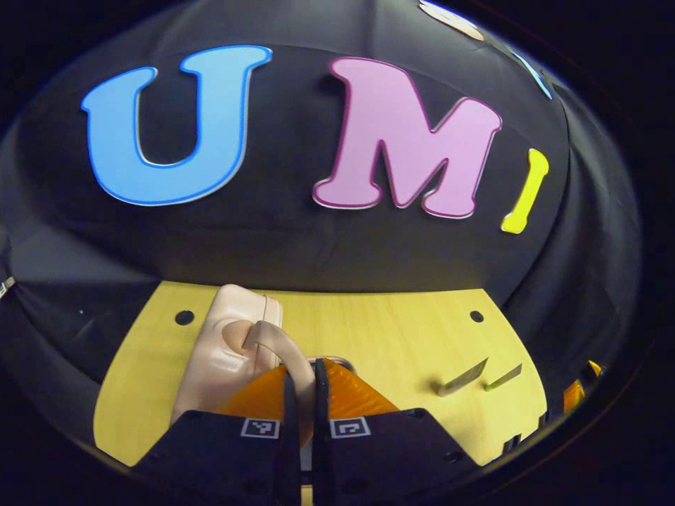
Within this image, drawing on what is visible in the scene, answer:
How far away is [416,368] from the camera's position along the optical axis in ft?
1.400

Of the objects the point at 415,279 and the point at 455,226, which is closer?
the point at 455,226

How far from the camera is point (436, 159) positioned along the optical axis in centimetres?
33.6

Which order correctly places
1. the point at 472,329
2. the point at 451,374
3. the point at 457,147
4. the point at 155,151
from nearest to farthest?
1. the point at 155,151
2. the point at 457,147
3. the point at 451,374
4. the point at 472,329

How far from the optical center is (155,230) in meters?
0.332

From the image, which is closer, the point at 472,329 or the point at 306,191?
the point at 306,191

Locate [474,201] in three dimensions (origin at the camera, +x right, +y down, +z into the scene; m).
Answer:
(0.300, -0.126, 0.412)

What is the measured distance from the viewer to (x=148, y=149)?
0.693 ft

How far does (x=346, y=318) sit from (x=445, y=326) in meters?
0.288

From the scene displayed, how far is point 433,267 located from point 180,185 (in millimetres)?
583

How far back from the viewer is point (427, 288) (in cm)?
61.2

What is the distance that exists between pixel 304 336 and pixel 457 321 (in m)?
0.440

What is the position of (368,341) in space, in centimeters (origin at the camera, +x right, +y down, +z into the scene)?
(7.8, 22.9, 48.1)

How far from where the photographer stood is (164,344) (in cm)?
36.2

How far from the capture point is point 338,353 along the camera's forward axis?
0.440m

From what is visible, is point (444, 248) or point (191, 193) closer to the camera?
point (191, 193)

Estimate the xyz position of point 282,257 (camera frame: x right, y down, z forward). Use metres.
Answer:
(-0.113, 0.011, 0.452)

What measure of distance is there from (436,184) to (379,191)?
0.117 m

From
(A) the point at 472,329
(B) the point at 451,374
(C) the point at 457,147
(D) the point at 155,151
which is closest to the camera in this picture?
(D) the point at 155,151

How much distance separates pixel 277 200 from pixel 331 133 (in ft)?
0.497

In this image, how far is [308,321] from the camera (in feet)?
1.669

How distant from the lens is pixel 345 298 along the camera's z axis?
23.30 inches

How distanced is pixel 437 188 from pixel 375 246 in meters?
0.186
